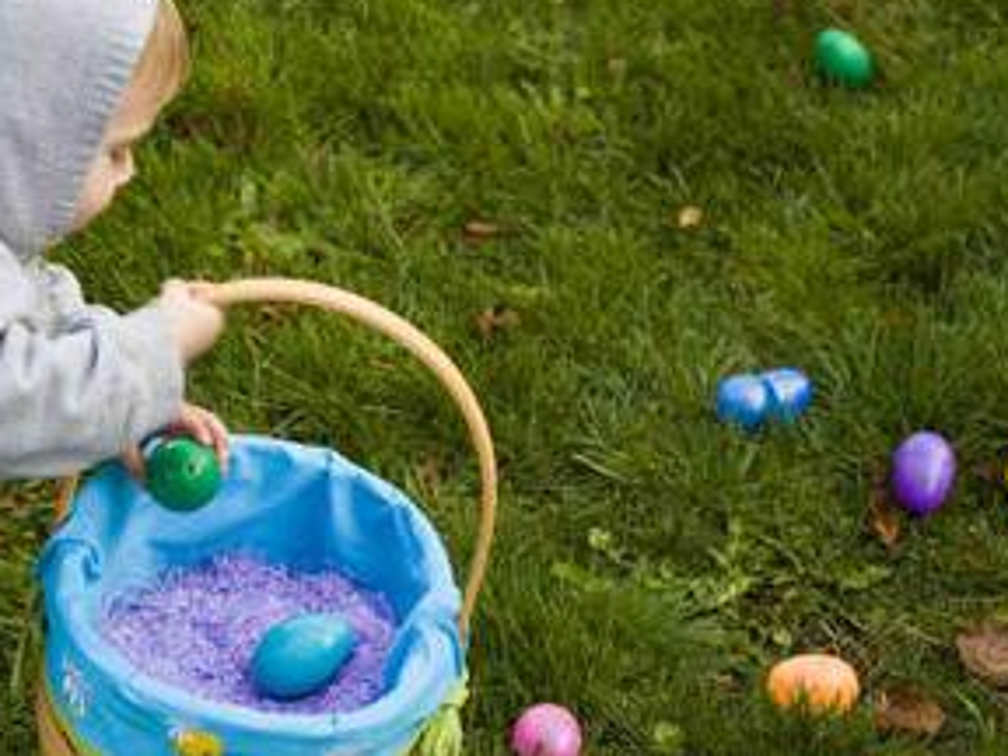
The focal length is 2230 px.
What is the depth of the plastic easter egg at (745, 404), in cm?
327.5
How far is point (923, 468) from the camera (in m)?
3.168
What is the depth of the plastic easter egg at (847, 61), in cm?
383.0
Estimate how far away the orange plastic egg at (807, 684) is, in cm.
288.9
